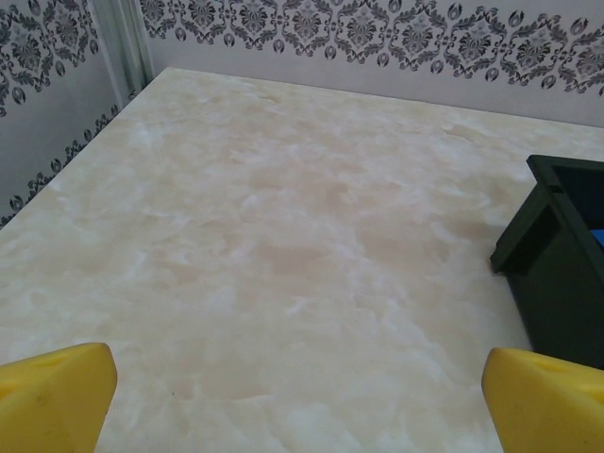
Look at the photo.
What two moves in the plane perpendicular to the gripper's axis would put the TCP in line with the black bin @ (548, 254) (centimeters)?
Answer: 15.3 centimeters right; 4.0 centimeters down.
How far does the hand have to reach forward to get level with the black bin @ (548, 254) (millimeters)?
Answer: ~127 millimeters.
